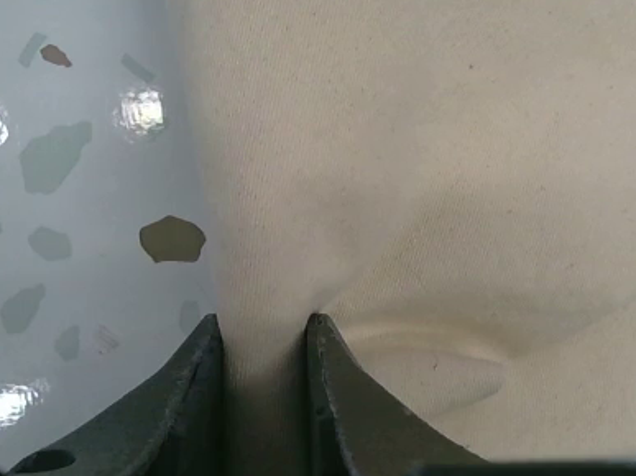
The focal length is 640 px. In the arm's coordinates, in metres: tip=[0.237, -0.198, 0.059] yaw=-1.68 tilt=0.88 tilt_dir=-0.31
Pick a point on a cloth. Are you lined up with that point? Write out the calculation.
Cloth: pixel (502, 59)
Where the gripper would land, going straight down: (271, 325)
Offset right in the image ≈ 0.066 m
Offset up in the image ≈ 0.069 m
Image right, in the arm's axes = (cos(yaw), sin(yaw)) = (cos(-1.68), sin(-1.68)) = (-0.109, -0.994)
Image up, in the arm's axes = (-sin(yaw), cos(yaw)) = (0.994, -0.109)
Move = offset right × image right + offset up × image up = 0.066 × (-0.109, -0.994) + 0.069 × (0.994, -0.109) = (0.061, -0.073) m
Target = tip + move = (0.237, -0.198) + (0.061, -0.073) = (0.298, -0.271) m
Distance to move = √(0.061² + (-0.073)²) = 0.095 m
Lined up (within 0.02 m)? 0.095 ≥ 0.02, so no
